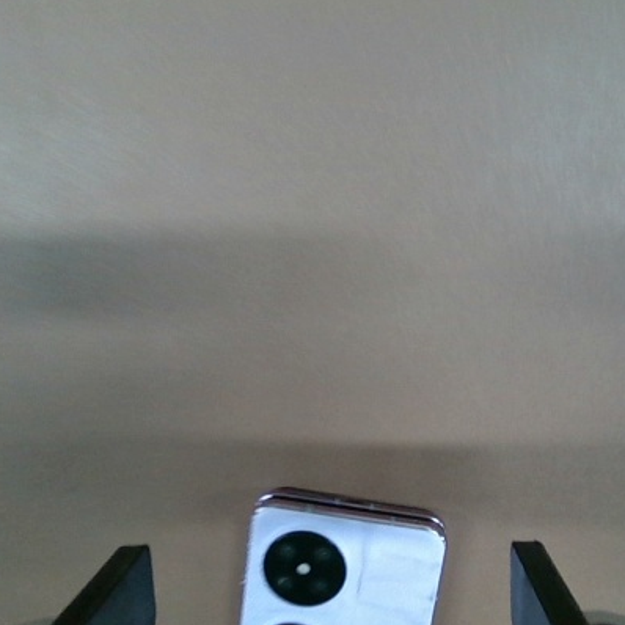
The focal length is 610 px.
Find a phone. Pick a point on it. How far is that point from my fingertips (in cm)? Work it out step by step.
Where the fingertips would meet: at (332, 553), depth ~ 16.4 cm
Phone: at (339, 621), depth ~ 22.6 cm
Forward = object depth - fingertip depth = 22.6 - 16.4 = 6.2 cm
Right of the fingertips ~ -0.1 cm
Down from the fingertips ~ 4.8 cm
Straight-line distance = sqrt(forward**2 + right**2 + down**2) = sqrt(6.2**2 + (-0.1)**2 + 4.8**2) = 7.8 cm
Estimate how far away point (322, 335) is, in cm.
21.8
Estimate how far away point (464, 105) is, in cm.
20.0
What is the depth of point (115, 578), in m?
0.130
